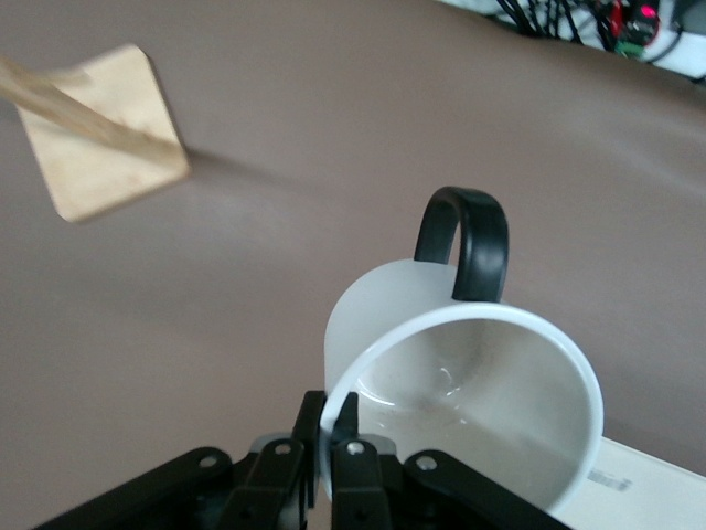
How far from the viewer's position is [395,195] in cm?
48.9

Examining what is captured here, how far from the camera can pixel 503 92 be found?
0.49 metres

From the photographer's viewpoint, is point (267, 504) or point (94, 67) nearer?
point (267, 504)

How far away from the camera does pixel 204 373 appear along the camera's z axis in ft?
1.62

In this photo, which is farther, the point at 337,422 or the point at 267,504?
the point at 337,422

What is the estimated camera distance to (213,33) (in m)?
0.50

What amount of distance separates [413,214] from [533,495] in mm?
360

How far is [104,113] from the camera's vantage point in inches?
19.35

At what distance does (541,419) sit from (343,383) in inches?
3.48

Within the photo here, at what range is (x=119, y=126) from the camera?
19.31 inches

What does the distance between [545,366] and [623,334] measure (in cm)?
39.2

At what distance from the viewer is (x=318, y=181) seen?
0.49 meters

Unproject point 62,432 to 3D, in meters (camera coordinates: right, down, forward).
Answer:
(-0.345, 0.191, 0.497)

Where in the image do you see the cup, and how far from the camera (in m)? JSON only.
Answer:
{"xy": [463, 414], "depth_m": 0.211}

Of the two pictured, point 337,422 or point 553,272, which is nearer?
point 337,422

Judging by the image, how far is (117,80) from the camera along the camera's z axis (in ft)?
1.61

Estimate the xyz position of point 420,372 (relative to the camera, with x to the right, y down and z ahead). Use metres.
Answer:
(0.034, 0.054, 0.225)

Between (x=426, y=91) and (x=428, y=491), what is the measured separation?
470 millimetres
